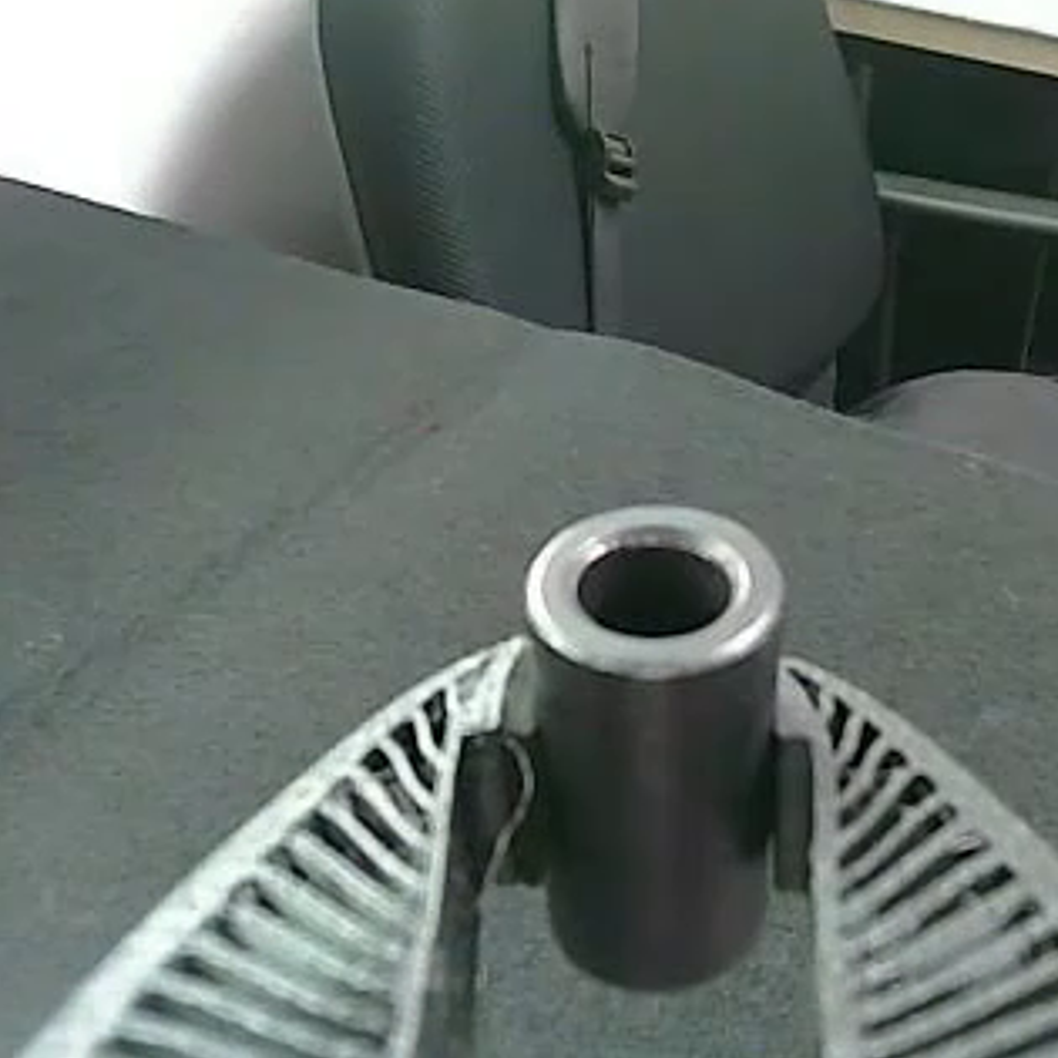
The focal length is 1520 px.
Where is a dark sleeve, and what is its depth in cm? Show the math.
Pixel: (646, 908)
Opposite edges: (644, 992), (657, 505)
Span in pixels = √((657 - 644)² + (992 - 505)²) = 487 px
Actual span ≈ 4.2 cm
Depth = focal length × actual span / span in pixels = 1520 × 4.2 / 487 = 13.1 cm
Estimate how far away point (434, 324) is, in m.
0.51
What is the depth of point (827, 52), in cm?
122.8
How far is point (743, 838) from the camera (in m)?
0.12
